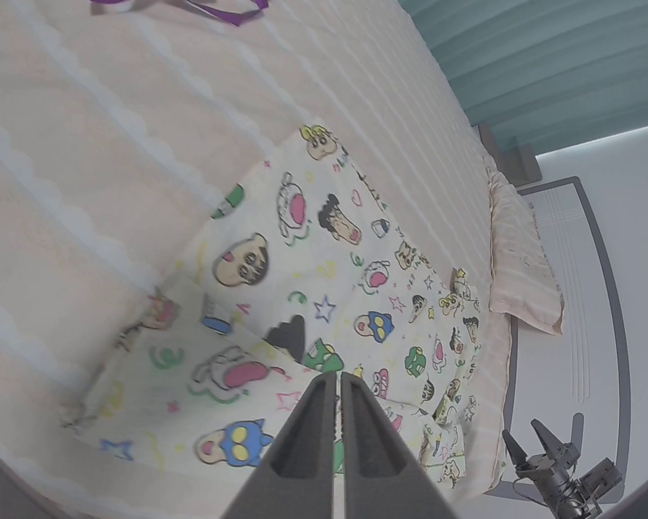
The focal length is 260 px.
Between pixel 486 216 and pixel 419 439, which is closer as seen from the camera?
pixel 419 439

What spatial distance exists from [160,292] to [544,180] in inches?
70.18

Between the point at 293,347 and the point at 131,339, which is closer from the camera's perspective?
the point at 131,339

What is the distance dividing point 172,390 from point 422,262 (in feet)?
1.197

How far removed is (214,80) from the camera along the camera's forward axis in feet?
0.650

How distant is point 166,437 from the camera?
0.131 m

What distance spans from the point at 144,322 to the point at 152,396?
0.045 meters

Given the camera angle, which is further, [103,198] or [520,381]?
[520,381]

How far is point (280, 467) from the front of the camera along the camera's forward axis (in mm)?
53

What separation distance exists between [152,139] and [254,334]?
16.1 cm

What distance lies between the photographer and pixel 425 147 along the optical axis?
20.25 inches

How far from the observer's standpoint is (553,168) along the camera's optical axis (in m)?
1.153

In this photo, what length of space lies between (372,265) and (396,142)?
24.7 centimetres

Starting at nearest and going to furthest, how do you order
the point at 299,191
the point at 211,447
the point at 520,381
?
the point at 211,447 < the point at 299,191 < the point at 520,381

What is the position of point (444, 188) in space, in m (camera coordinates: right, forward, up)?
(0.281, 0.552, 0.164)

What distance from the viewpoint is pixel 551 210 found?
40.48 inches

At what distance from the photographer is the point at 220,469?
153mm

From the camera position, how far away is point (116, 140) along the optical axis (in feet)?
0.464

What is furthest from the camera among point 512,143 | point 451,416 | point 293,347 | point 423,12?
point 512,143

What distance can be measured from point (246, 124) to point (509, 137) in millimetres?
1809

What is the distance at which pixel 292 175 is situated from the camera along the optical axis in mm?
242

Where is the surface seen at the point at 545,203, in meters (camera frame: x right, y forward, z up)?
(1.164, 1.069, 0.279)

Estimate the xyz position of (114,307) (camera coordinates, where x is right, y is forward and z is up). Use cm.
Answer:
(-12.9, 13.4, -3.1)
